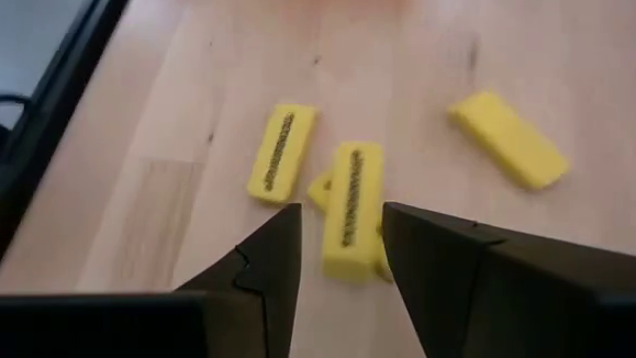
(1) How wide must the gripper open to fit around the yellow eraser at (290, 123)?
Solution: 23 mm
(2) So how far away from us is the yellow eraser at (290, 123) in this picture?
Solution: 183 mm
